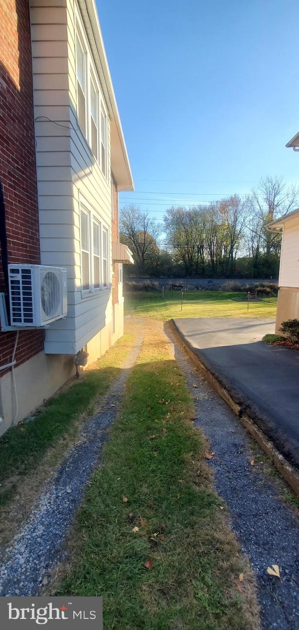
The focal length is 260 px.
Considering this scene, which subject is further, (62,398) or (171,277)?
(171,277)

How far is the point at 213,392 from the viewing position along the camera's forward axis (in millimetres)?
4988

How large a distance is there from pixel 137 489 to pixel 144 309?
1933cm

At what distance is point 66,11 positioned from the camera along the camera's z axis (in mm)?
3543

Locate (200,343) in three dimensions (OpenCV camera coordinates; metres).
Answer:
(1.66, 0.93, 8.59)

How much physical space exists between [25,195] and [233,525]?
4.27 meters

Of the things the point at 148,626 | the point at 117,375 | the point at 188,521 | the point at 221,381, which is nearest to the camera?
the point at 148,626

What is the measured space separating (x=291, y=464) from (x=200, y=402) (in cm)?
195

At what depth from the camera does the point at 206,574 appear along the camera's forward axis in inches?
68.1

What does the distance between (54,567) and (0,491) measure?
3.01ft

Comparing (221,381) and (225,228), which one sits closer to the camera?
(221,381)

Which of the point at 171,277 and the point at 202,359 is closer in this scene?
the point at 202,359

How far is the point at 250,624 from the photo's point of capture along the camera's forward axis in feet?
4.89

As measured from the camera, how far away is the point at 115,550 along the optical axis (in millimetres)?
1884

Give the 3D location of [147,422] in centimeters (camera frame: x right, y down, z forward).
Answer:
(-2, 153, 376)

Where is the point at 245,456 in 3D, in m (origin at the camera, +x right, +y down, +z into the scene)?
(1.10, 1.62, 3.04)

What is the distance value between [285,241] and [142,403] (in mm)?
7853

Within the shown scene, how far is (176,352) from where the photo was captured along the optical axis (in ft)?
28.3

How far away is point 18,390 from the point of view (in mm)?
3418

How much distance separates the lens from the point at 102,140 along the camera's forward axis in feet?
19.9

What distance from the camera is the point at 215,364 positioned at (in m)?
6.11

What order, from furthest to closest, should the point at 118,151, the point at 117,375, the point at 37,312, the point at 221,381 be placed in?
1. the point at 118,151
2. the point at 117,375
3. the point at 221,381
4. the point at 37,312

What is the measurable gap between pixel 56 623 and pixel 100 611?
0.90ft
